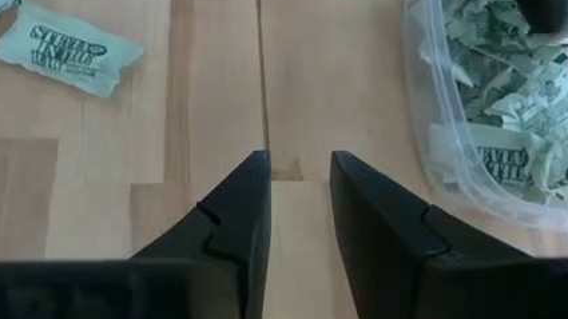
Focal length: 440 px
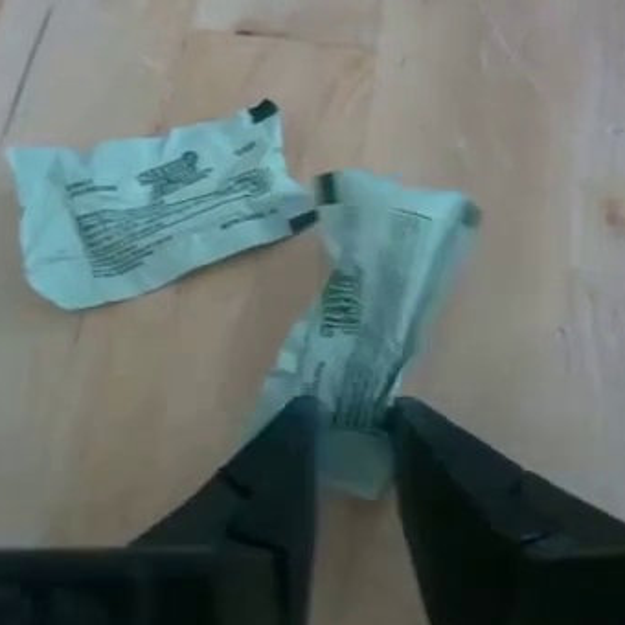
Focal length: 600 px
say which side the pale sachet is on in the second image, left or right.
left

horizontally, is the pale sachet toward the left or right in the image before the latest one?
left

